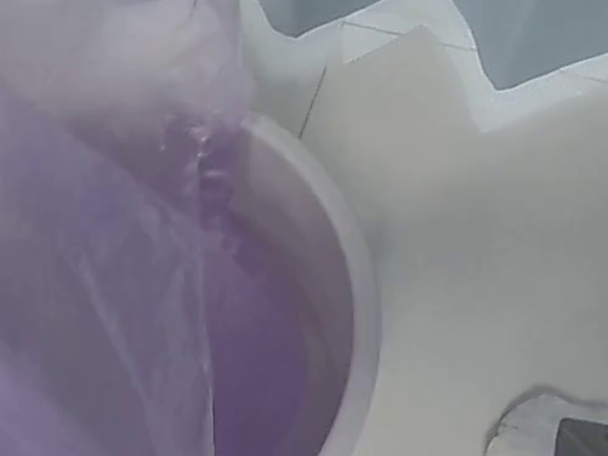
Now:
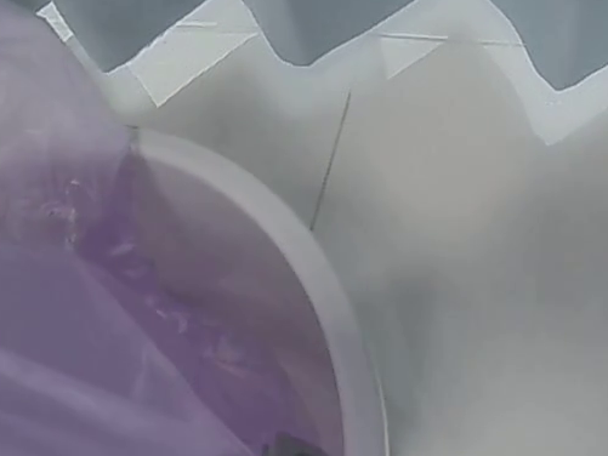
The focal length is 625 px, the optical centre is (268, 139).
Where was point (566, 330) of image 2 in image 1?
[485, 284]
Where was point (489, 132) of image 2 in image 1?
[440, 116]
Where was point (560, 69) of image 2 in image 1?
[503, 72]
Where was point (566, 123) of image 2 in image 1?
[500, 118]
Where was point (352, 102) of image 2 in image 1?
[326, 75]
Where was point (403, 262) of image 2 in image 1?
[358, 215]
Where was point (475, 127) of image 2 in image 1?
[428, 111]
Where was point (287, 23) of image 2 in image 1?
out of view
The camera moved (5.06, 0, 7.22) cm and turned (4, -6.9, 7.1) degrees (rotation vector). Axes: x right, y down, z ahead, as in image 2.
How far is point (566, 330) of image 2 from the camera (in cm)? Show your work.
Same point in image 1: (485, 284)
Lens distortion: too large to triangulate
Depth by eye: about 35.5 cm
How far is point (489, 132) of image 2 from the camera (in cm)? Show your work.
Same point in image 1: (440, 116)
Lens distortion: too large to triangulate
Depth by eye: about 44.3 cm
